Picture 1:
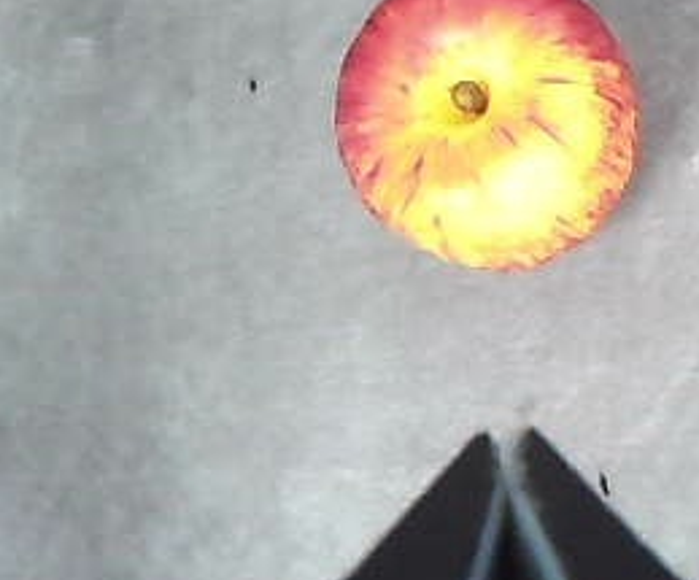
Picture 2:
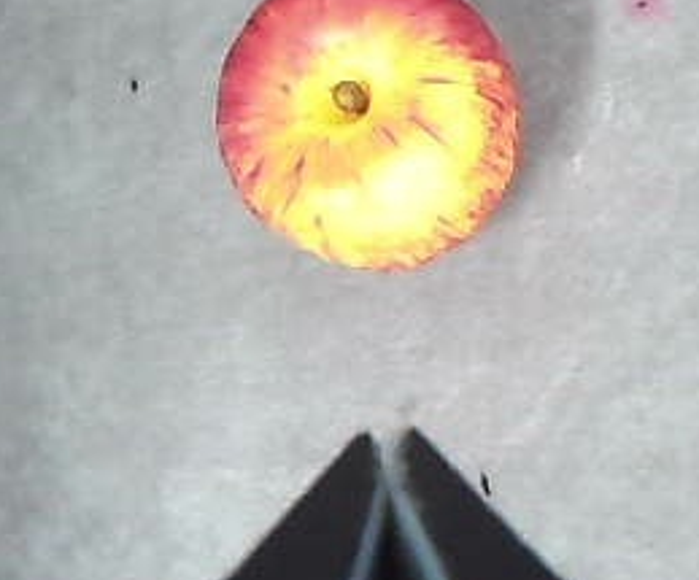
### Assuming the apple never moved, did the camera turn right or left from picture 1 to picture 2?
Right.

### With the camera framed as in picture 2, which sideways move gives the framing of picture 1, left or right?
Left.

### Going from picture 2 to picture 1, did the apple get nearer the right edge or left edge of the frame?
Right edge.

